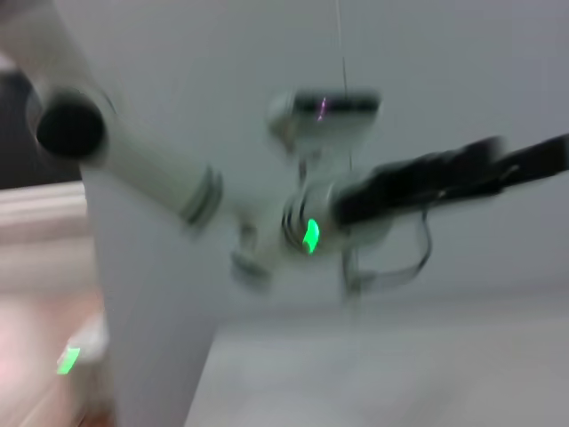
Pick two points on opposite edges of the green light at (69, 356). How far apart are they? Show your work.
Actual size ≈ 10.6 cm
Opposite edges: (61, 373), (74, 348)
Apparent size = √((74 − 61)² + (373 − 348)²) = 28 px
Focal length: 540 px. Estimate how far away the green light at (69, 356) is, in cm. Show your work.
Depth = focal length × actual size / apparent size = 540 × 10.6 / 28 = 204.4 cm
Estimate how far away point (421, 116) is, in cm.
74.6
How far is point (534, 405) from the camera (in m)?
0.575
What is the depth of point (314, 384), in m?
0.645
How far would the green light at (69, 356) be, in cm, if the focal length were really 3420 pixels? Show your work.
Depth = focal length × actual size / apparent size = 3420 × 10.6 / 28 = 1294.7 cm
